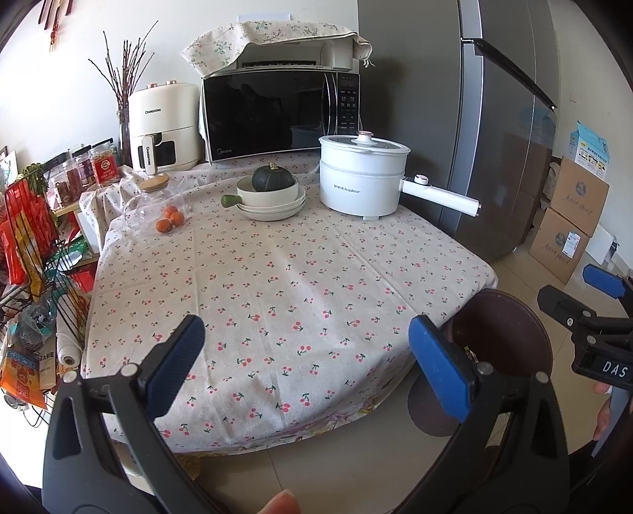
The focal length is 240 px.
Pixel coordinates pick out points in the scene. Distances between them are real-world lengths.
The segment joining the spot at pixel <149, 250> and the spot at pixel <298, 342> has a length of 16.1 inches.
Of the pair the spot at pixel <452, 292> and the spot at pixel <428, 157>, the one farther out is the spot at pixel <428, 157>.
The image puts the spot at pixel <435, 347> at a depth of 3.2 inches.
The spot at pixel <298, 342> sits 12.0 inches from the camera.
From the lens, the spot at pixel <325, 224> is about 22.1 inches away.
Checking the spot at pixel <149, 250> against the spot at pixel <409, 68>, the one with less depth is the spot at pixel <149, 250>.
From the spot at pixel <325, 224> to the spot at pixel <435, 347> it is 19.2 inches.
